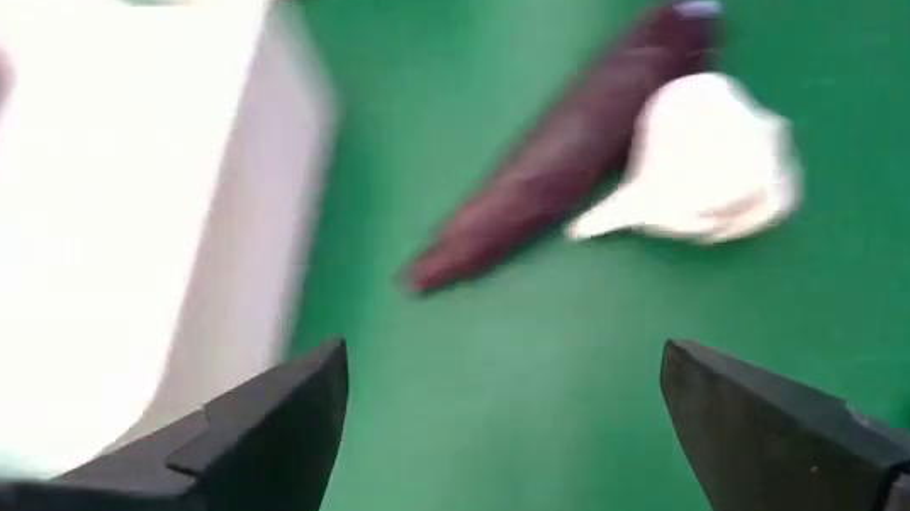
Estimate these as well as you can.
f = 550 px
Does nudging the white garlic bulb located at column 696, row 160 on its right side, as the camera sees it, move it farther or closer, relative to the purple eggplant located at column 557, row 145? closer
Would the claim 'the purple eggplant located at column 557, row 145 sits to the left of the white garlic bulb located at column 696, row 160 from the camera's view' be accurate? yes
